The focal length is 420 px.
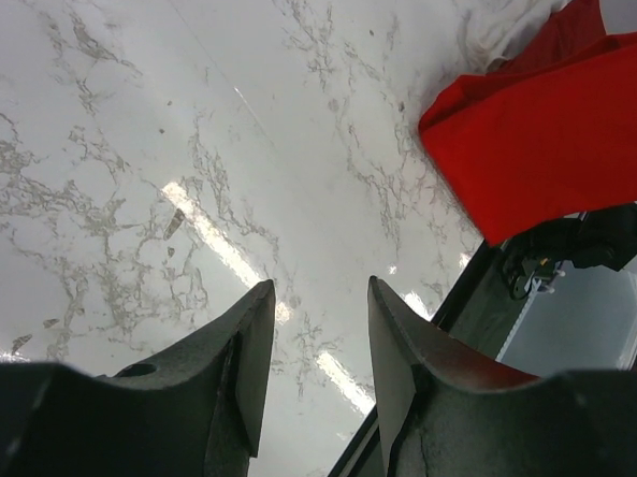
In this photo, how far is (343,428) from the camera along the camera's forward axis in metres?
0.444

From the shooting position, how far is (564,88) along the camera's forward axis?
392mm

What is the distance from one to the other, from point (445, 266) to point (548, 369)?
1.104 ft

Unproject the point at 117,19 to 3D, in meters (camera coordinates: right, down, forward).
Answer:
(-0.143, -0.156, 0.298)

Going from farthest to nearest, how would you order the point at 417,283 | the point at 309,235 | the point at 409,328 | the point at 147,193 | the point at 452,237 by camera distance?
the point at 452,237 > the point at 417,283 > the point at 309,235 > the point at 147,193 > the point at 409,328

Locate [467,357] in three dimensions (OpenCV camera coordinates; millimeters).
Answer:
(30, 24, 83)

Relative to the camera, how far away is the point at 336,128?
1.371 ft

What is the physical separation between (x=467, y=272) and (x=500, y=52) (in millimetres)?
288

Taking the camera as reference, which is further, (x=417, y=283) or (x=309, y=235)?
(x=417, y=283)

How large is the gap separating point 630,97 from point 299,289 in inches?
13.83

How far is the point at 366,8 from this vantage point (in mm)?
433

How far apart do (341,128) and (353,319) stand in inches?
7.77

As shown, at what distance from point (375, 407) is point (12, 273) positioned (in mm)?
370

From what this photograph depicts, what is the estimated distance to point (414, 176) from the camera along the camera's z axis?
48.8 centimetres

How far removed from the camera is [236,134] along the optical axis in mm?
356

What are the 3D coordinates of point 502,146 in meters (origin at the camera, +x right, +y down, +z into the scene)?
(0.201, -0.101, 0.456)

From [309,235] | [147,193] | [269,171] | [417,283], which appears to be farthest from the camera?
[417,283]

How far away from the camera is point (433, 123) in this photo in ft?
1.553

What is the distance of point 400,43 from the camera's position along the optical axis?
0.463 m

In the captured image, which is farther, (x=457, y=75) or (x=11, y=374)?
(x=457, y=75)

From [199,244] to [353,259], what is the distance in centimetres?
16.6

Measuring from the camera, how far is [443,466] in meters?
0.063
